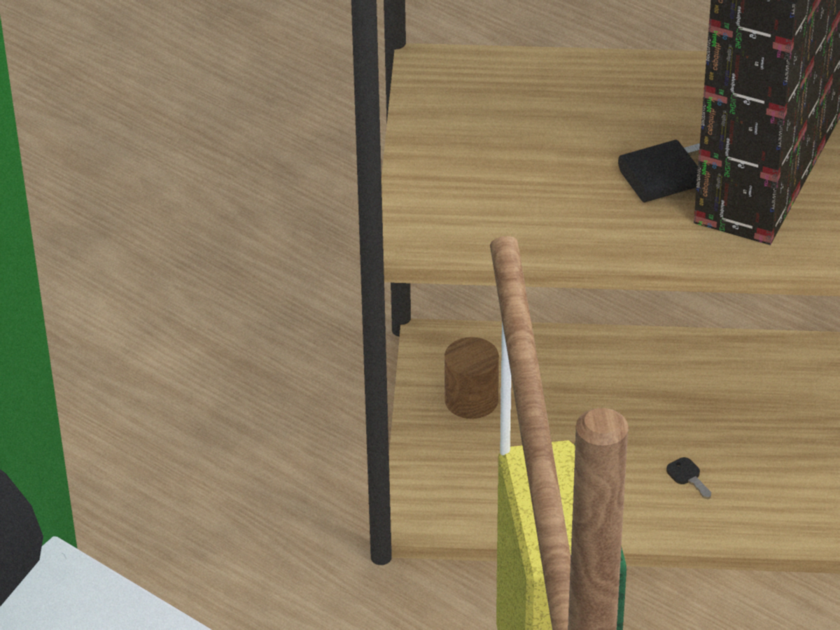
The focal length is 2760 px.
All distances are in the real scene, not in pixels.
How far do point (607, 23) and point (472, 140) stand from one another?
0.630m

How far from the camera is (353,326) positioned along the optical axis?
2319 mm

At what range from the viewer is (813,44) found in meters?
1.874

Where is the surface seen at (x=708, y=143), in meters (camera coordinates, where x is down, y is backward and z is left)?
(-0.118, -1.897, -0.198)

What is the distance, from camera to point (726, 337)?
228.5 centimetres

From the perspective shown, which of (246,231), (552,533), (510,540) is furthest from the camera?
(246,231)

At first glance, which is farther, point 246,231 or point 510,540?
point 246,231

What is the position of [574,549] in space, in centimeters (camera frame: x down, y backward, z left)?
(5.8, -68.0, -3.8)

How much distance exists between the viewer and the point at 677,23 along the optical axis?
2.616 m

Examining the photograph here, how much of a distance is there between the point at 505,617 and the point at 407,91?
1.196 meters

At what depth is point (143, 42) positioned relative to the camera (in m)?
2.604

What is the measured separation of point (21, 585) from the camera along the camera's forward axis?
1105 millimetres

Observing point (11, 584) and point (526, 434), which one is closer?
point (526, 434)

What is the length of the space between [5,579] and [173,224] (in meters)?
1.517

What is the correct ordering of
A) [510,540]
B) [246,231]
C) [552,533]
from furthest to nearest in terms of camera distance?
[246,231] → [510,540] → [552,533]

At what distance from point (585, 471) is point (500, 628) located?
269 mm

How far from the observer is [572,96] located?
2.057 m

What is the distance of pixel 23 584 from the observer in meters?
1.105

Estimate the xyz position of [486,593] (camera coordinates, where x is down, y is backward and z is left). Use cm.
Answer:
(21.2, -210.4, -5.1)

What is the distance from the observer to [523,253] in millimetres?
1931

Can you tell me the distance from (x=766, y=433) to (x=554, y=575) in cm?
146.6

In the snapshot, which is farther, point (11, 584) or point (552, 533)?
point (11, 584)

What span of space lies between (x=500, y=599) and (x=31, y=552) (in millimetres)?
157
